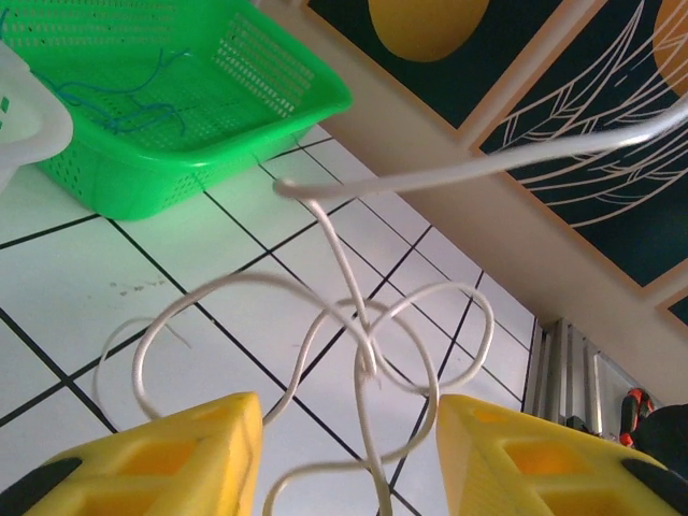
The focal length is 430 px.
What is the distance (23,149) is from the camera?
0.646 feet

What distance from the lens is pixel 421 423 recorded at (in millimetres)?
363

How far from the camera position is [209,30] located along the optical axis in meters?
0.55

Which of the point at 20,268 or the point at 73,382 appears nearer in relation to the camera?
the point at 73,382

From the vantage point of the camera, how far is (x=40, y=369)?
9.32 inches

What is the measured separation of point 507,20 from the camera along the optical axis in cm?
55.5

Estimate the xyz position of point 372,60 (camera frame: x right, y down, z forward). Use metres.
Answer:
(0.047, -0.307, 0.651)

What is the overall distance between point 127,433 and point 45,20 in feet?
1.52

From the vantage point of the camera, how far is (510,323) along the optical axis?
0.56 meters

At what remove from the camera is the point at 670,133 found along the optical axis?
0.53m

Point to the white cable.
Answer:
(344, 259)

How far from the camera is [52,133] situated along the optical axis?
0.21 meters

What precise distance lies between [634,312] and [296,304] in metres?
0.53

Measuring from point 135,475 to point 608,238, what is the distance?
0.68 m

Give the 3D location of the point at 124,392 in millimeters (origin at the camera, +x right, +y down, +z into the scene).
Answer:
(-130, 79, 252)

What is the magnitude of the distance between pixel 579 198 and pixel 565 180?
0.106ft

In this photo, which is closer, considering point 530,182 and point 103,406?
point 103,406
